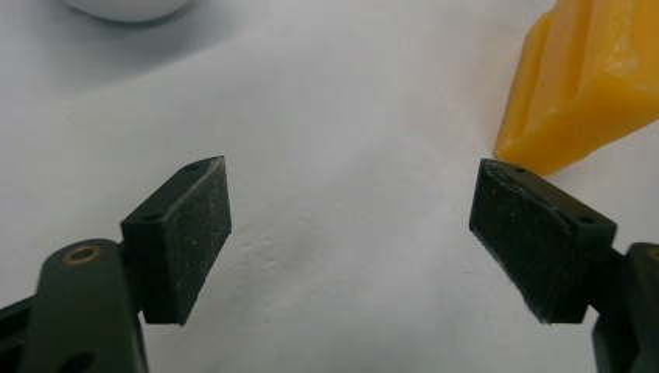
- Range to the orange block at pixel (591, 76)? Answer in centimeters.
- 12.2 cm
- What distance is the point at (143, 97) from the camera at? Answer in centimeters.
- 16.8 cm
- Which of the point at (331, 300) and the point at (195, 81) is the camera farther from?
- The point at (195, 81)
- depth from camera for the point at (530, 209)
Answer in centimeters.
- 8.0 cm
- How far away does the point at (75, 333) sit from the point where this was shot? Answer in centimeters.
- 5.1 cm
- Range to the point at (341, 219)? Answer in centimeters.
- 15.5 cm
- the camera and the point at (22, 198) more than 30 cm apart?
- No
